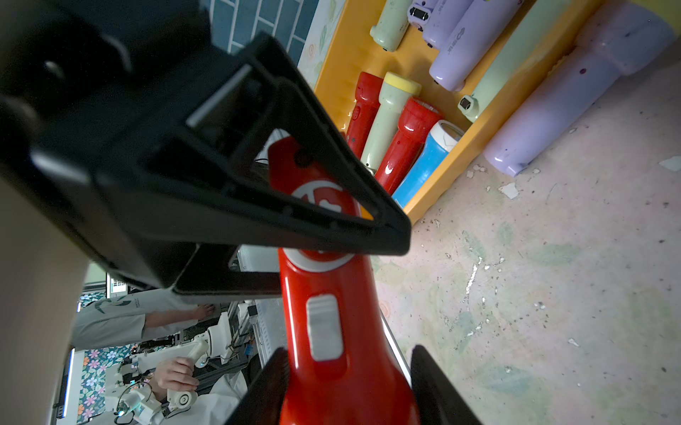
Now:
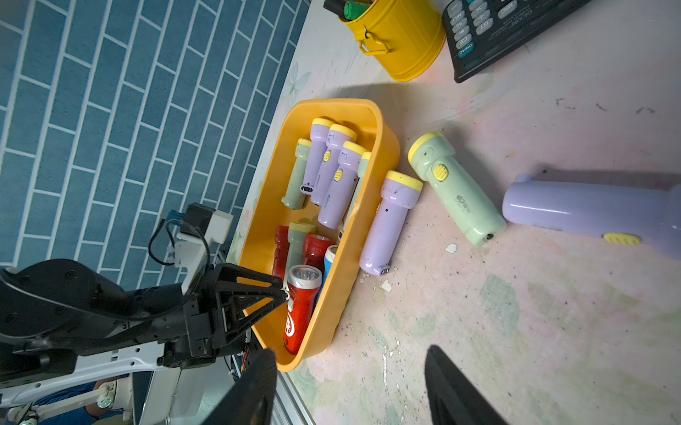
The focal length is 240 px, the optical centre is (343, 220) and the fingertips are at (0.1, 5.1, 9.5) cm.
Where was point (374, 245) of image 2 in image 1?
[527, 131]
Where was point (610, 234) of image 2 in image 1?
out of view
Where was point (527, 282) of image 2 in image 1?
out of view
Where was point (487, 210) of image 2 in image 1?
out of view
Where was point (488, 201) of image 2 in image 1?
out of view
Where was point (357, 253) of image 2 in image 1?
[489, 137]
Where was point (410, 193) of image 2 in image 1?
[656, 41]
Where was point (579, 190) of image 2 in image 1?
out of view
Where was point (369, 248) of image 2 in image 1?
[513, 134]
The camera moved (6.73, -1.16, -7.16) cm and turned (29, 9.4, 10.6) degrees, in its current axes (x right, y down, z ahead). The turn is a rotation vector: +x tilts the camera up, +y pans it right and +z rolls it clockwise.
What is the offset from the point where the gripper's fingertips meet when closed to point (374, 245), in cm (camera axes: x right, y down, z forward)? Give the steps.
Match in image 1: (527, 131)
Lens distortion: small
Corrected for the turn = (527, 131) rotated by (-29, -9.4, -10.6) degrees = (455, 235)
Shift in x = 455 − 374 = 81 px
Pixels from centre = 455 − 343 = 112 px
Depth = (focal length × move right − pixels from centre × move ahead) ÷ shift = (240 × 6.73 − 112 × (-7.16)) ÷ 81 = (1615.2 − (-801.92)) ÷ 81 = 2417.12 ÷ 81 = 29.8 cm
Right of the camera = (x − centre x) × depth ÷ focal length = (374 − 343) × 29.8 ÷ 240 = 3.8 cm
Down from the camera = (y − centre y) × depth ÷ focal length = (245 − 220) × 29.8 ÷ 240 = 3.1 cm
Offset = (right, down, depth) − fingertips = (3.8, 3.1, 29.8) − (0.1, 5.1, 9.5) = (3.7, -2.0, 20.3) cm
Is that point where the fingertips would close? no
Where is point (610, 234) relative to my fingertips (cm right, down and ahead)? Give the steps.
Match in image 1: out of view, so can't triangulate
Estimated depth ≈ 16.9 cm
Right of the camera = (x − centre x) × depth ÷ focal length = (610 − 343) × 16.9 ÷ 240 = 18.8 cm
Down from the camera = (y − centre y) × depth ÷ focal length = (234 − 220) × 16.9 ÷ 240 = 1.0 cm
Offset = (right, down, depth) − fingertips = (18.8, 1.0, 16.9) − (0.1, 5.1, 9.5) = (18.7, -4.1, 7.4) cm
Is that point where the fingertips would close? no
